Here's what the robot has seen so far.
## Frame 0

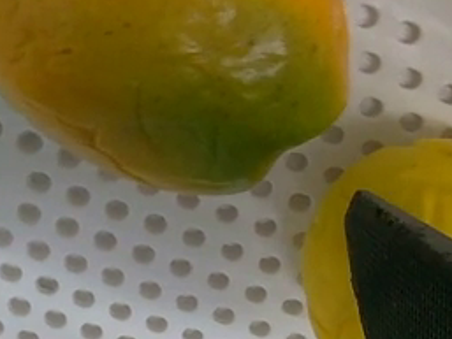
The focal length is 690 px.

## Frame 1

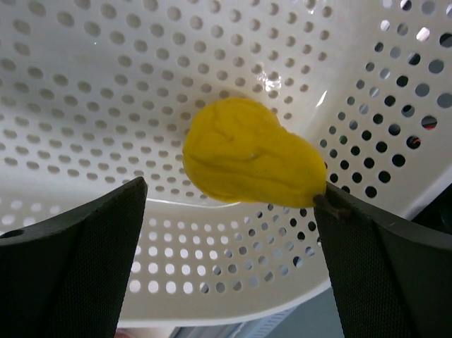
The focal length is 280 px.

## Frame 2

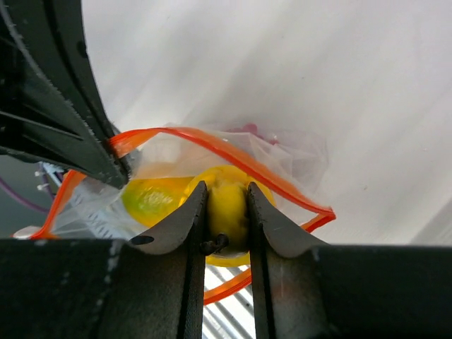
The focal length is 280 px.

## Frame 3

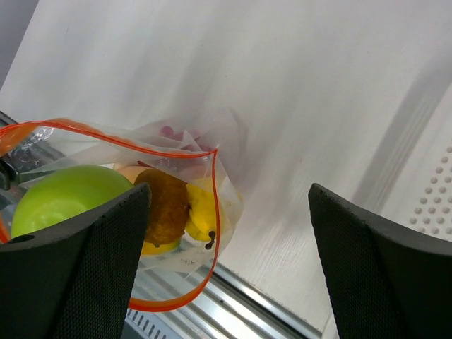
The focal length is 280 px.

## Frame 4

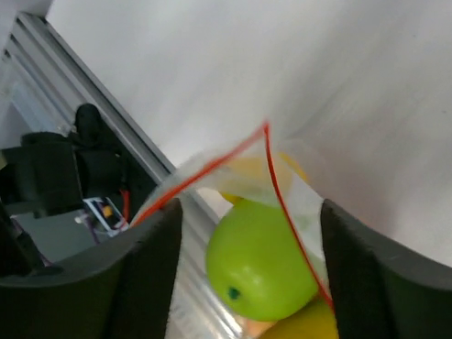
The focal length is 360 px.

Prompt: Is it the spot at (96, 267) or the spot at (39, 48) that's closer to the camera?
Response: The spot at (96, 267).

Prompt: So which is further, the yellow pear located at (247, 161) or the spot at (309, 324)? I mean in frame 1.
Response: The spot at (309, 324).

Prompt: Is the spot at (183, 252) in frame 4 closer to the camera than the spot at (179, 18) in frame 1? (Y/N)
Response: N.

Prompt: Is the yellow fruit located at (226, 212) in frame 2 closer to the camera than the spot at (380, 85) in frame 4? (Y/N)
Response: Y.

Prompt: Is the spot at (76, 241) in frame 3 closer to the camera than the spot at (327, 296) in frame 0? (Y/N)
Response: Y.

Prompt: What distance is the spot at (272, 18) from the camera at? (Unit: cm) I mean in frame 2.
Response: 39.9 centimetres.

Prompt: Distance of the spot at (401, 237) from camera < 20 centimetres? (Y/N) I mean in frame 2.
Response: N.

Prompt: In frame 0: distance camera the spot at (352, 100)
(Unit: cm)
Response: 18.5 centimetres.

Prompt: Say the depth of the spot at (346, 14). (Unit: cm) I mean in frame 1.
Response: 15.3 centimetres.

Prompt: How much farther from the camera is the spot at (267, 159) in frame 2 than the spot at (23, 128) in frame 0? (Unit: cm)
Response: 18.2 centimetres.

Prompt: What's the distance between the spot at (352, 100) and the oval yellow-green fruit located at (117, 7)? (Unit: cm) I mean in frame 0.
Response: 8.8 centimetres.

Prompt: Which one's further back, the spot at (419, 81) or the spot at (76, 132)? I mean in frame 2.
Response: The spot at (419, 81).

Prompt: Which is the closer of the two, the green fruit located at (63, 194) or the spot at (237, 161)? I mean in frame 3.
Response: The green fruit located at (63, 194).

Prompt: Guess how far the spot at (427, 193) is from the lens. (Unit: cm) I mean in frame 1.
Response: 14.1 centimetres.

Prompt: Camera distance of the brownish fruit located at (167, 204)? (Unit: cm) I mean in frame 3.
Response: 21.3 centimetres.

